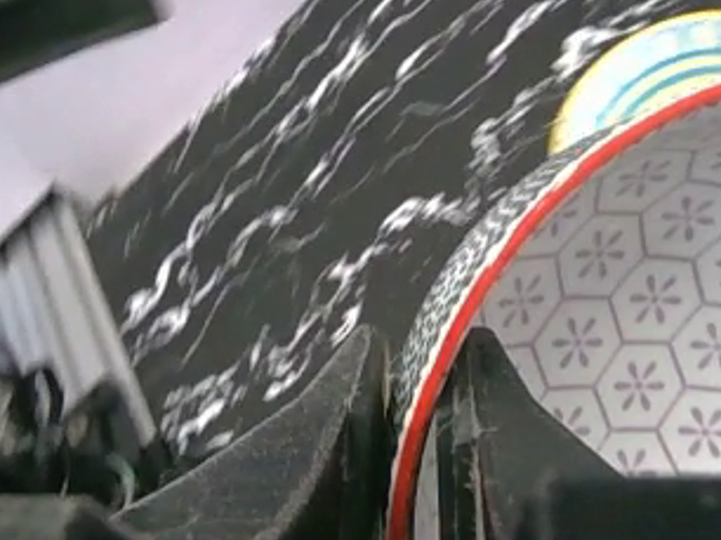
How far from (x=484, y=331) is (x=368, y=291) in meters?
0.428

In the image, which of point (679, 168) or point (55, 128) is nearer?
point (679, 168)

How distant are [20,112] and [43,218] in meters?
0.102

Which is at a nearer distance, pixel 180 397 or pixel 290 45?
pixel 180 397

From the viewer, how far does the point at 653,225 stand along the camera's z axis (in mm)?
163

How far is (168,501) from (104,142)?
2.498 ft

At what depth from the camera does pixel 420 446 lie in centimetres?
11.9

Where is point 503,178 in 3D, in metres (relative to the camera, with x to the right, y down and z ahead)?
(0.085, -0.054, 0.541)

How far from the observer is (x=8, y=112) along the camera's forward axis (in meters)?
0.755

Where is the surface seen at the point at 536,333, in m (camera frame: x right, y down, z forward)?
(0.032, 0.012, 0.167)

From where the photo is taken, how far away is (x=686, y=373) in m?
0.177

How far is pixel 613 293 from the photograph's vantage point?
0.554 ft

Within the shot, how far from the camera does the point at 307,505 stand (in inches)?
2.98

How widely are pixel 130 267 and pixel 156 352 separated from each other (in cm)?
9.0

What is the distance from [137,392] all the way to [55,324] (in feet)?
0.437

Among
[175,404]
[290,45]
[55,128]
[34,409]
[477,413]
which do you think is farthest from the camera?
[55,128]

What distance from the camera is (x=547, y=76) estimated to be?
0.555 metres

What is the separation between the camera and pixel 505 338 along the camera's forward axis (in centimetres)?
16.5

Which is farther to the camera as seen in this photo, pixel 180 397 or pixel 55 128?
pixel 55 128

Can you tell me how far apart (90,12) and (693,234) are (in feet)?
0.717

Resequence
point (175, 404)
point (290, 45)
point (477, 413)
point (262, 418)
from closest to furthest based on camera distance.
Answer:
point (477, 413) → point (262, 418) → point (175, 404) → point (290, 45)

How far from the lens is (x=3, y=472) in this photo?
0.495 meters

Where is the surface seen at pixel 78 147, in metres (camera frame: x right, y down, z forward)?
(-0.232, -0.102, 0.798)
